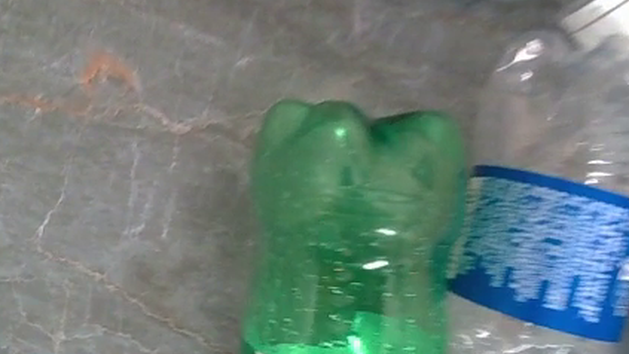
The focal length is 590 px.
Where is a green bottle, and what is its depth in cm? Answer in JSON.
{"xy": [344, 322], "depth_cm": 14.8}
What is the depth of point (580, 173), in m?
0.166
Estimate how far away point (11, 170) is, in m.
0.190
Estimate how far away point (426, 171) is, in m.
0.154
